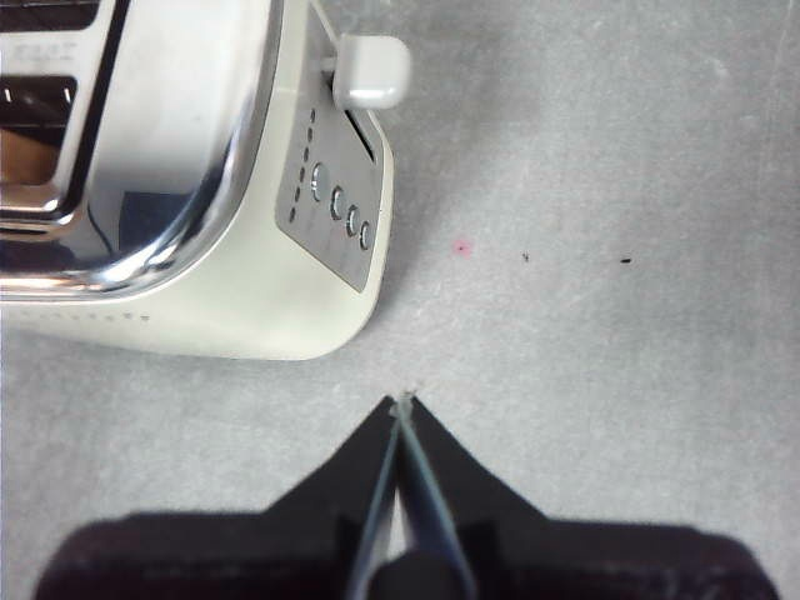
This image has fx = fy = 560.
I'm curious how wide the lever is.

About 0.029 m

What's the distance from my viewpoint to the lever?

About 0.212 m

